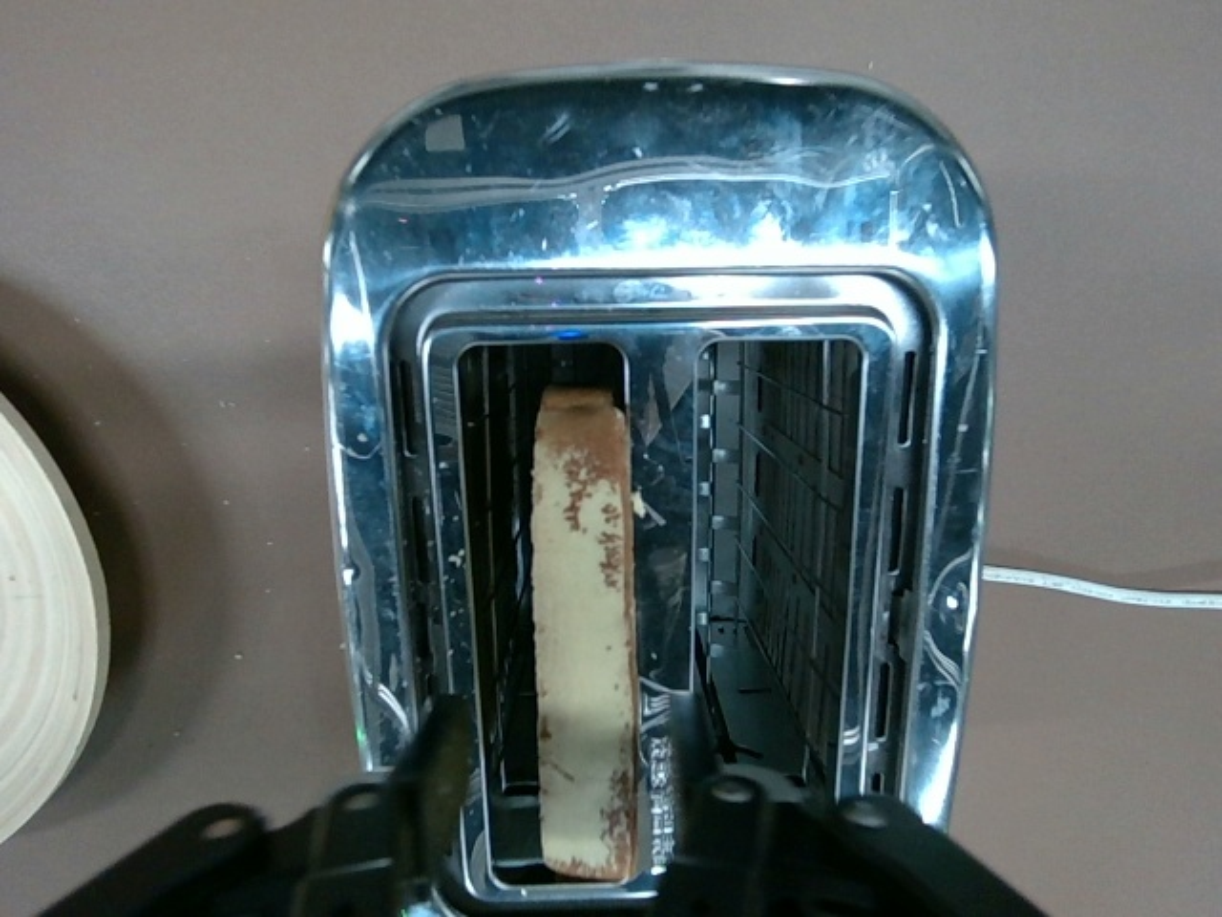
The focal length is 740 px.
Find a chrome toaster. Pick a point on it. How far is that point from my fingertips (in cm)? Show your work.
Where the fingertips would meet: at (566, 730), depth ≈ 16.4 cm
Chrome toaster: at (749, 249), depth ≈ 15.3 cm
Ahead = object depth - fingertip depth = 15.3 - 16.4 = -1.1 cm
Right of the fingertips ≈ 3.9 cm
Down from the fingertips ≈ -10.4 cm
Straight-line distance = √(ahead² + right² + down²) = √((-1.1)² + 3.9² + (-10.4)²) = 11.2 cm
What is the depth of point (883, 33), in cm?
30.9
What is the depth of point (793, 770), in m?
0.23
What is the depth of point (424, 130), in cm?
14.8
